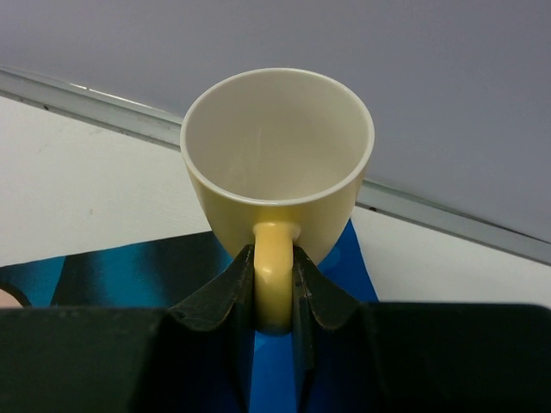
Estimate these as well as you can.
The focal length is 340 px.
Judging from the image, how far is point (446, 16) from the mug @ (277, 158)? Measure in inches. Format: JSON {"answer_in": 5.1}
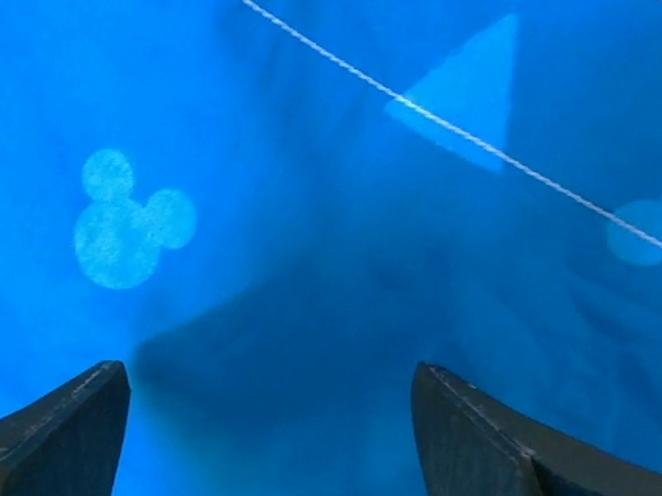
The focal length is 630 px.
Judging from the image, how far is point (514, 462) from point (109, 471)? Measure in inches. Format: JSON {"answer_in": 3.4}
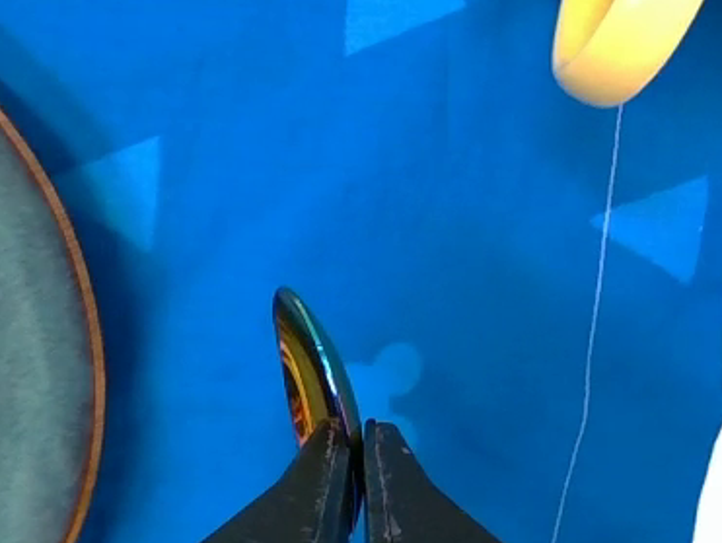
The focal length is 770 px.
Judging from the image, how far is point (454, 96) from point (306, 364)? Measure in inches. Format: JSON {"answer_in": 4.1}
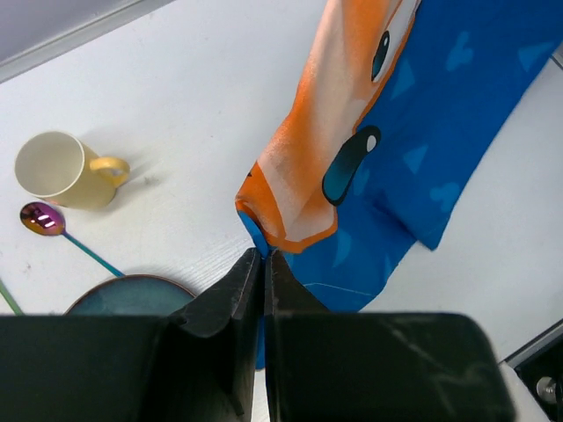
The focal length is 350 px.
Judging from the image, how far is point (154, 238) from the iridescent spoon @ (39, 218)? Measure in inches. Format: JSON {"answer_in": 5.9}
